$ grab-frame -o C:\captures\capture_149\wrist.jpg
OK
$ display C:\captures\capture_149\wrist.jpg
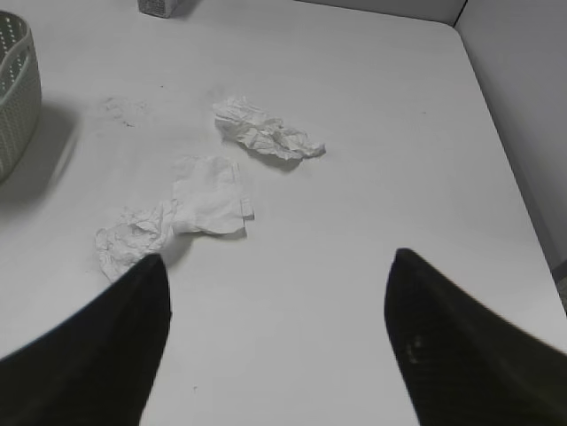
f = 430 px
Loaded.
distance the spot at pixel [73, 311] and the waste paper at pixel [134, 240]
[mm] My estimate is 64 millimetres.
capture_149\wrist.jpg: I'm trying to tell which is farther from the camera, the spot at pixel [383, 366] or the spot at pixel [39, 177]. The spot at pixel [39, 177] is more distant.
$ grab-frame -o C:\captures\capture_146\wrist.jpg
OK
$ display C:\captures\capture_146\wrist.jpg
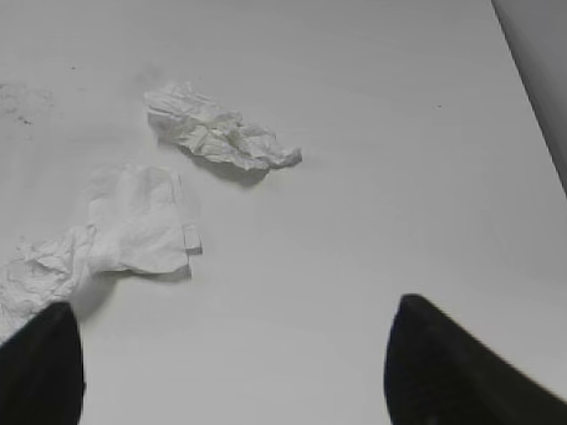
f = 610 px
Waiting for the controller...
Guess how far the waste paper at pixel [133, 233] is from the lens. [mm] Depth: 373 millimetres.
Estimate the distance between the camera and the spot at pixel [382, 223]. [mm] It's about 419 millimetres away.
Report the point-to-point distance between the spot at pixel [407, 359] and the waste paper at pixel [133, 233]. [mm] Roughly 287 millimetres.
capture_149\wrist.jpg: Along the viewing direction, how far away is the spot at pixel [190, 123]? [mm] About 446 millimetres.
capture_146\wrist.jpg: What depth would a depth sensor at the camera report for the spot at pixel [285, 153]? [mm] Looks like 437 millimetres.
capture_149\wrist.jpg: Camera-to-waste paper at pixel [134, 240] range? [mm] Approximately 340 millimetres.
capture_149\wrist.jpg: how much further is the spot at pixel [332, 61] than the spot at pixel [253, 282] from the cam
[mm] Around 203 millimetres, I think.
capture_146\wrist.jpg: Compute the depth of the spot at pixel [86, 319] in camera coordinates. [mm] 338 millimetres.
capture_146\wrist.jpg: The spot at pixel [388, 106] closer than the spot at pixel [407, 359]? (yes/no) no
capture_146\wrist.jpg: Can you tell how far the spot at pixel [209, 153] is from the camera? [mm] The camera is 426 millimetres from the spot at pixel [209, 153].
